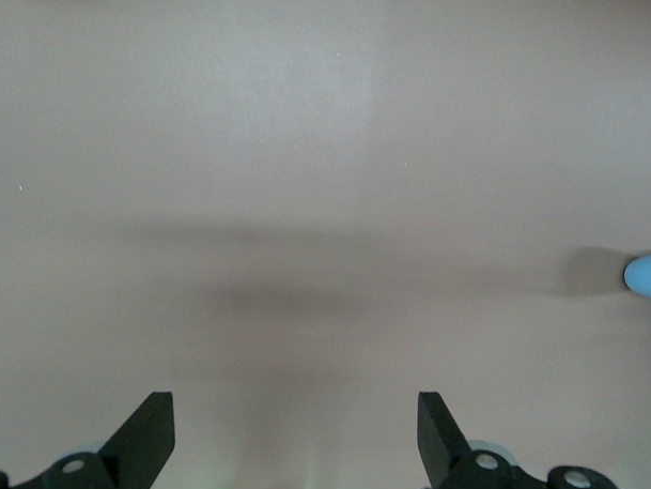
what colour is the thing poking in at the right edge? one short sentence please it's light blue.
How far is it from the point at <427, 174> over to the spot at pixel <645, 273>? As the crow flies, the point at <427, 174> to the spot at pixel <645, 273> is 36.3 centimeters.
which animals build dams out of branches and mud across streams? beavers
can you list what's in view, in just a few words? two gripper fingers, a rounded object, a plain surface
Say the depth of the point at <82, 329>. The photo places the point at <82, 329> at a depth of 57.7 centimeters.
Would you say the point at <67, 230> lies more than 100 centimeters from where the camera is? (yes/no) No
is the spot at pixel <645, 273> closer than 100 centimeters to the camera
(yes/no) Yes
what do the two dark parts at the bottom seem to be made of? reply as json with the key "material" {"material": "plastic"}
